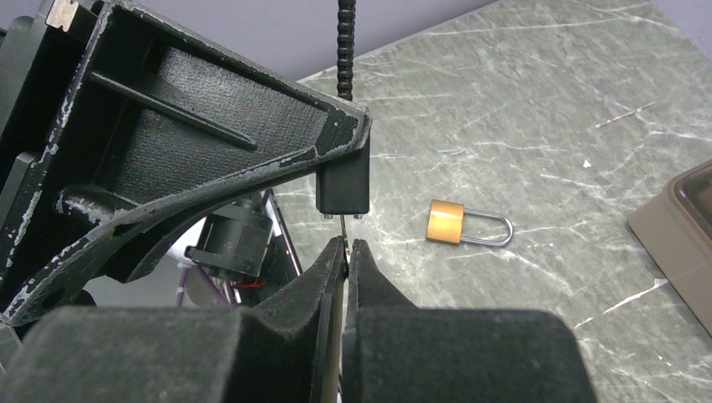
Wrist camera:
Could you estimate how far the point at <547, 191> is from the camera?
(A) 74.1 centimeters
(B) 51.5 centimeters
B
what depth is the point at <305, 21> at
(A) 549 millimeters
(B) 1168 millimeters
A
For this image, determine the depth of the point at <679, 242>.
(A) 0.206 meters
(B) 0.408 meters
B
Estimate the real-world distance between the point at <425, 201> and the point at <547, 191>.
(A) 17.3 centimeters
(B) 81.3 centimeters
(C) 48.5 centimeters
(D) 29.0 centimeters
A
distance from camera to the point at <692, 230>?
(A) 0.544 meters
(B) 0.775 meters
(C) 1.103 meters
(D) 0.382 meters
D
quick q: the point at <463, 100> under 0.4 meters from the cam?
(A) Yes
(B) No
B
